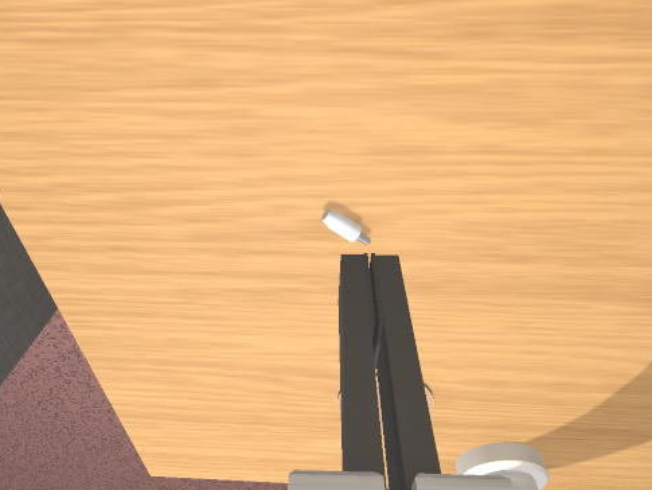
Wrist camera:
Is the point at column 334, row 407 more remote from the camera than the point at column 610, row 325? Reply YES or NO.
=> YES
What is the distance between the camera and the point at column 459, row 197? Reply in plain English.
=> The point at column 459, row 197 lies at roughly 25.1 centimeters from the camera.
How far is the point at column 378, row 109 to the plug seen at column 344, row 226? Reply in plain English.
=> A string stretched from the point at column 378, row 109 to the plug seen at column 344, row 226 would measure 7.4 centimeters.
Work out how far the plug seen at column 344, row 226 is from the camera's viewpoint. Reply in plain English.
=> The camera sees the plug seen at column 344, row 226 at a depth of 25.4 centimeters.
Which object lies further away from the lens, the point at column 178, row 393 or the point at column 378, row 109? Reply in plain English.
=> Of the point at column 178, row 393 and the point at column 378, row 109, the camera is farther from the point at column 178, row 393.
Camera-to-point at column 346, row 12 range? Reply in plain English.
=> The range from the camera to the point at column 346, row 12 is 18.7 centimeters.
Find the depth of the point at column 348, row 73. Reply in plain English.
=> The camera depth at the point at column 348, row 73 is 20.5 centimeters.
